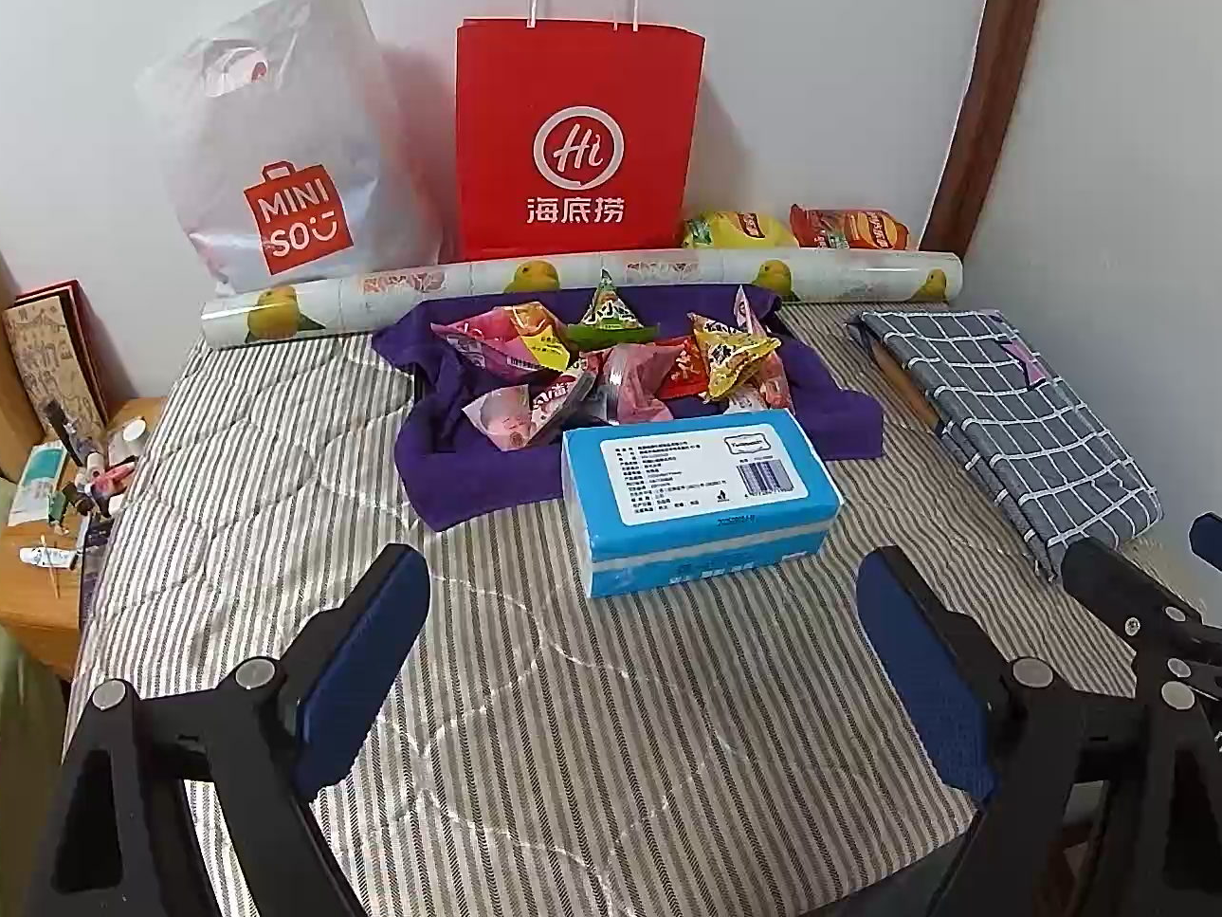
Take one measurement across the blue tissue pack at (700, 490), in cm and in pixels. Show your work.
Actual span ≈ 9.8 cm
Endpoints: (688, 419), (716, 574)
Span in pixels = sqrt((716 - 688)^2 + (574 - 419)^2) = 158 px
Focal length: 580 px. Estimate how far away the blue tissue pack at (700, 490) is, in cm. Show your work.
Distance = focal length * actual span / span in pixels = 580 * 9.8 / 158 = 36.0 cm
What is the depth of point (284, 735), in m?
0.061
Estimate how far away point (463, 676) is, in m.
0.277
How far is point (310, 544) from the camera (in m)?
0.324
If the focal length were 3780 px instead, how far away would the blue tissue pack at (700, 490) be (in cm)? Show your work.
Distance = focal length * actual span / span in pixels = 3780 * 9.8 / 158 = 234.5 cm
